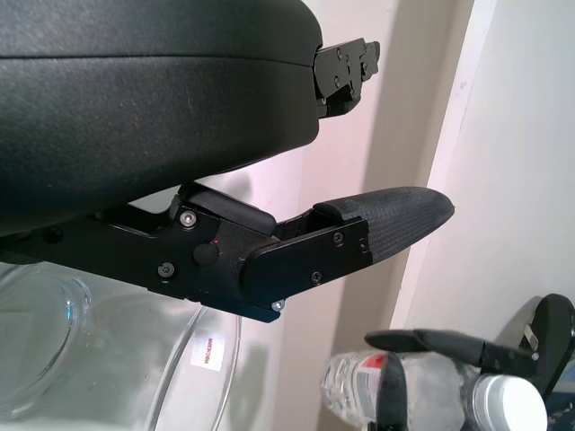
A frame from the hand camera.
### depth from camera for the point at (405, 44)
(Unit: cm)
47.4 centimeters

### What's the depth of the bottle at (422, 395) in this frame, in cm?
21.6 centimeters

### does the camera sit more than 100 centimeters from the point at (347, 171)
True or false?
False

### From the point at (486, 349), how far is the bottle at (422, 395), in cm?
4.9 centimeters

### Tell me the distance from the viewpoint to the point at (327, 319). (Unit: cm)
66.1 centimeters

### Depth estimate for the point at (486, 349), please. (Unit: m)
0.217 meters

